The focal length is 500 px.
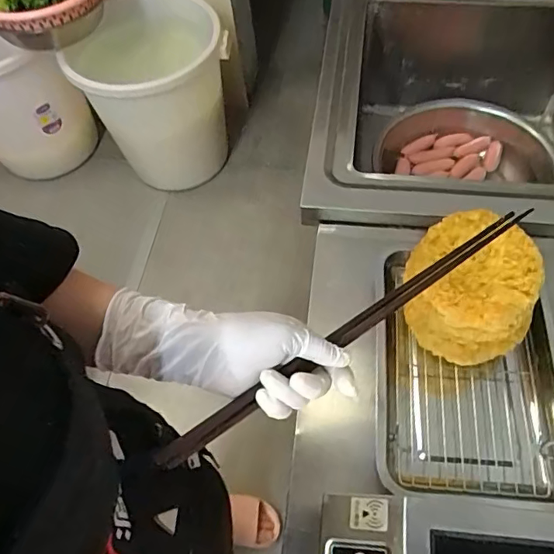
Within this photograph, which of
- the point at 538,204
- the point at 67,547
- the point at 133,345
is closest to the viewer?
the point at 67,547

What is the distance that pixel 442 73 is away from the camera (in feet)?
3.697

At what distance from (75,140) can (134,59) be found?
351 mm

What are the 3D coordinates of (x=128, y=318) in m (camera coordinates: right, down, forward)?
(-0.110, 0.030, 0.381)

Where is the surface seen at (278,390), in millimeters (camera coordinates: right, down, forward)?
(2, 85, 379)

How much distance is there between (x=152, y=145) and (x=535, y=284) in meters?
1.438

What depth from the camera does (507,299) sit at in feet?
1.648

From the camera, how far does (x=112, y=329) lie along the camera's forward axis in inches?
15.18

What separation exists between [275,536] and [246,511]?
9.0 cm

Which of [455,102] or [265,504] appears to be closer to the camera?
[455,102]

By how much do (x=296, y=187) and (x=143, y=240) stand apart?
61.7 centimetres

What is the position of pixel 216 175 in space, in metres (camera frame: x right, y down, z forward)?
(-0.210, -0.352, 1.729)

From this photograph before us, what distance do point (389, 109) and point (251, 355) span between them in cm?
96.9

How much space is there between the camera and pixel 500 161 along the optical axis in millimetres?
1054

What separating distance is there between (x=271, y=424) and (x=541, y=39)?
1084 mm

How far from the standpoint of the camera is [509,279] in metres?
0.513

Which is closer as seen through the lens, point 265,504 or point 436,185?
point 436,185

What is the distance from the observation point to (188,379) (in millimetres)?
381

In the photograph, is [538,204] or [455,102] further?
[455,102]

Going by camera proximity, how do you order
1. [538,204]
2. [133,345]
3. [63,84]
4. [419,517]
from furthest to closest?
[63,84]
[538,204]
[419,517]
[133,345]

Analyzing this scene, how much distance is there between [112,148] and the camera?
68.77 inches

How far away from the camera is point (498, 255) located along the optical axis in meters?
0.532

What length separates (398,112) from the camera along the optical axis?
115.3 cm
